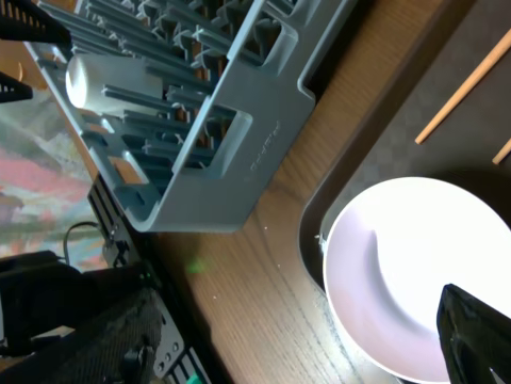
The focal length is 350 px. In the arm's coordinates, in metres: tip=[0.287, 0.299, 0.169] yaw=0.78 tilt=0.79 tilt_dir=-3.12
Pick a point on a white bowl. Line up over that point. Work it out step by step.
White bowl: pixel (418, 238)
Where the gripper would land: (441, 260)
Error right in the picture ≈ -0.015 m
Error up in the picture ≈ 0.015 m
Picture right, in the arm's axes = (cos(yaw), sin(yaw)) = (cos(0.78), sin(0.78)) = (0.711, 0.703)
Picture up, in the arm's axes = (-sin(yaw), cos(yaw)) = (-0.703, 0.711)
Move = error right * picture right + error up * picture up = -0.015 * (0.711, 0.703) + 0.015 * (-0.703, 0.711) = (-0.021, 0.000) m
Target = tip + move = (0.287, 0.299) + (-0.021, 0.000) = (0.266, 0.299) m
Length of the move = sqrt((-0.021)^2 + 0.000^2) = 0.021 m
Lined up to begin with (within 0.02 m)? 0.021 >= 0.02, so no
